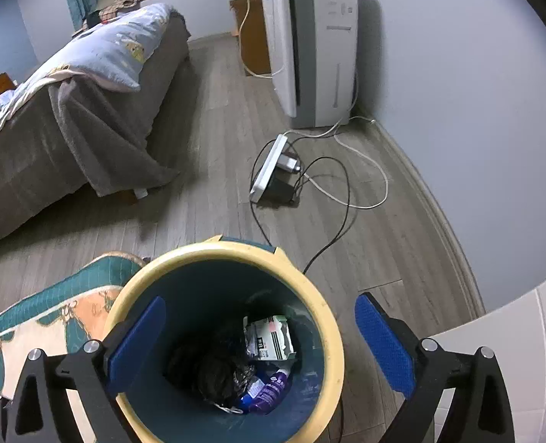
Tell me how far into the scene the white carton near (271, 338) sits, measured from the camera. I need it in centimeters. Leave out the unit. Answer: 32.5
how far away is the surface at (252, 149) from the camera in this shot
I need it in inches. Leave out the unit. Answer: 30.0
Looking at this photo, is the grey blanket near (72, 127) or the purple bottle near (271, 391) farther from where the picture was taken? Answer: grey blanket
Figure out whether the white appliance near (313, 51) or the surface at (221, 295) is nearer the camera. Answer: surface at (221, 295)
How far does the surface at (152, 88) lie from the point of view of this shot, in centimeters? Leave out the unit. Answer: 76.1
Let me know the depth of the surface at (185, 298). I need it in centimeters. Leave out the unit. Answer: 28.6
